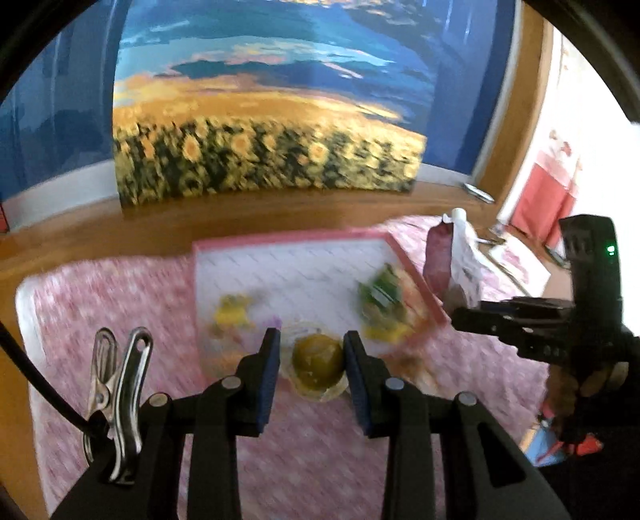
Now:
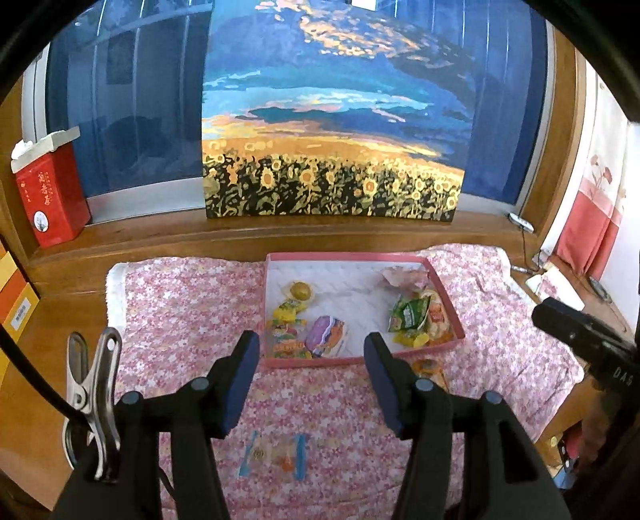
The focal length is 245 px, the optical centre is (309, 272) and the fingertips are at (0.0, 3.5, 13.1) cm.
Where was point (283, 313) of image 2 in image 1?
[224, 317]
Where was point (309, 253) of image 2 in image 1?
[248, 237]
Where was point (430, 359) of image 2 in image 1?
[410, 352]
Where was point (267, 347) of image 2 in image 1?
[204, 362]
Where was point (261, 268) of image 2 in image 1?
[188, 262]
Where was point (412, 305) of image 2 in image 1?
[381, 291]
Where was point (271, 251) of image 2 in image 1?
[200, 239]
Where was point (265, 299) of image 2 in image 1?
[196, 303]
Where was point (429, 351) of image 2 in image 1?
[408, 343]
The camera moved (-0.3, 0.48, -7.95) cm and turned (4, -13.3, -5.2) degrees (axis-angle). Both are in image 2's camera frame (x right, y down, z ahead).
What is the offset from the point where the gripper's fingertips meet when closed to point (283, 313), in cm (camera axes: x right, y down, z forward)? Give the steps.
Match in image 1: (224, 317)
Lens distortion: too large to triangulate
Depth ≈ 31.4 cm
Right of the camera = (x − centre x) × depth / focal length = (283 − 309) × 31.4 / 245 = -3.3 cm
Down from the camera = (y − centre y) × depth / focal length = (313 − 272) × 31.4 / 245 = 5.3 cm
Offset = (right, down, depth) − fingertips = (-3.3, 5.3, 31.4) − (0.0, 3.5, 13.1) = (-3.3, 1.8, 18.3) cm
Is that point where the fingertips would close? no
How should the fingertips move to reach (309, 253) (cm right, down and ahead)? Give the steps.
Match in image 1: (248, 237)
Lens distortion: small
With the camera's turn undone = (248, 237) rotated by (-4, 13.3, 5.2) degrees = (309, 252)
Parallax in y = 252 − 253 = -1 px, too small to triangulate
Depth ≈ 38.1 cm
Right of the camera ≈ 0.1 cm
Down from the camera ≈ -3.1 cm
Offset = (right, down, depth) − fingertips = (0.1, -3.1, 38.1) − (0.0, 3.5, 13.1) = (0.1, -6.6, 25.0) cm
Is that point where the fingertips would close? no
